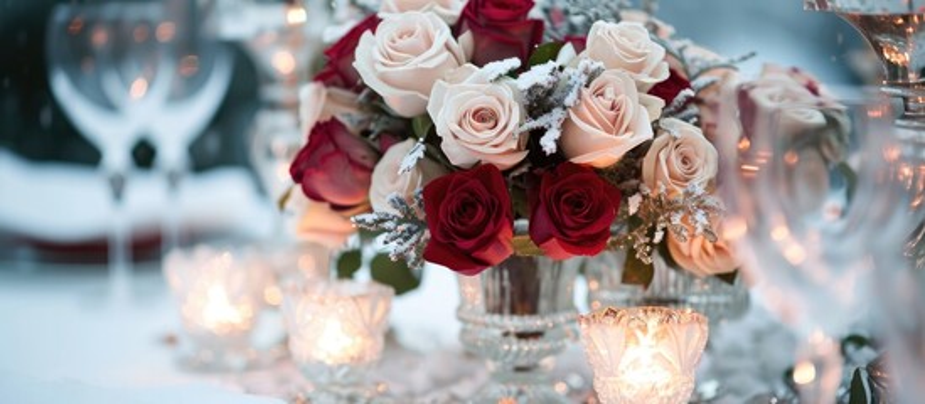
the red rose @ (469, 219) breadth: 0.06 m
the glass tealight holder @ (216, 305) breadth: 0.05 m
the glass tealight holder @ (216, 305) maximum length: 0.08 m
the cream rose @ (408, 59) depth from viewpoint: 1.25 m
